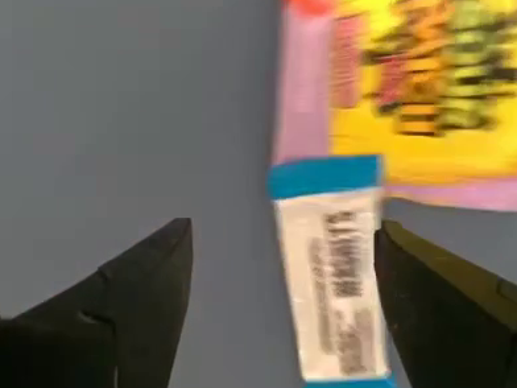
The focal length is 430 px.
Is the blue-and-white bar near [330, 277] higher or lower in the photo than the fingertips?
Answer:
lower
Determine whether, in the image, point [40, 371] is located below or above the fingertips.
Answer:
below
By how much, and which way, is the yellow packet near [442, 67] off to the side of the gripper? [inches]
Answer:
1.6 inches to the right
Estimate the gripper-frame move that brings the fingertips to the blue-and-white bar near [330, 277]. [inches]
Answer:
0.7 inches to the right / 1.1 inches down / 0.9 inches forward
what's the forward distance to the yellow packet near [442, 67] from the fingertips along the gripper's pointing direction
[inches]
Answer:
0.8 inches
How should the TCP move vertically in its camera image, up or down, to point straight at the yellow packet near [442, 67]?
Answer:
up
